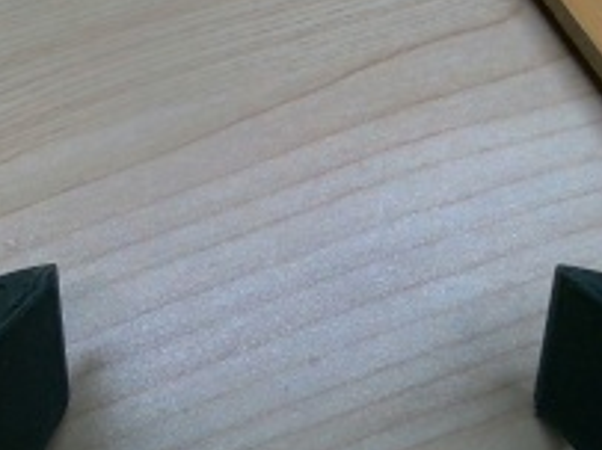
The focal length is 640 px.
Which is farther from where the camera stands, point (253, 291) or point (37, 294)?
point (253, 291)

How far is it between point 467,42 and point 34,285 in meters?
0.111

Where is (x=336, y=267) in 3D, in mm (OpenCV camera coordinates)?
(6, 8, 116)

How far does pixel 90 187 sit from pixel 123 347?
3.4 centimetres

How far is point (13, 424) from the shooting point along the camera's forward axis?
0.068m

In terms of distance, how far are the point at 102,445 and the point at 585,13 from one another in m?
0.130

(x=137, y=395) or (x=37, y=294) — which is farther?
(x=137, y=395)

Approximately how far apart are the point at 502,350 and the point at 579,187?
0.039m

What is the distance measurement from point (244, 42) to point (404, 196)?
0.051 meters

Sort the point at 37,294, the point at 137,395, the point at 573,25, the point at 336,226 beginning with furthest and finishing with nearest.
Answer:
the point at 573,25 > the point at 336,226 > the point at 137,395 > the point at 37,294

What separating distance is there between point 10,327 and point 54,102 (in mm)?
74

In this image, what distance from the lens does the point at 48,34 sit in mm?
140

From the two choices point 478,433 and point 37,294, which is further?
point 478,433

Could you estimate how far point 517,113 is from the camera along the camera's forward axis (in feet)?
0.455

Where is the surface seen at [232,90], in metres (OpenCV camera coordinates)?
(-0.015, -0.028, 0.136)

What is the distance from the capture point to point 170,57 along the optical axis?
0.139 metres

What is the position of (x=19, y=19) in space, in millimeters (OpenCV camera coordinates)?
(-64, -47, 142)

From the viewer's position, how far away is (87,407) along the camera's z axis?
98mm

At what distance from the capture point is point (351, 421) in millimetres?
101

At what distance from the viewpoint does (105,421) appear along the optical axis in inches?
3.80

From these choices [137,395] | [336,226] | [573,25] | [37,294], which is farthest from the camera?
[573,25]

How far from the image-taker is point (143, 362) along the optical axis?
0.103 meters

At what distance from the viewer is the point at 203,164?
12.5 centimetres
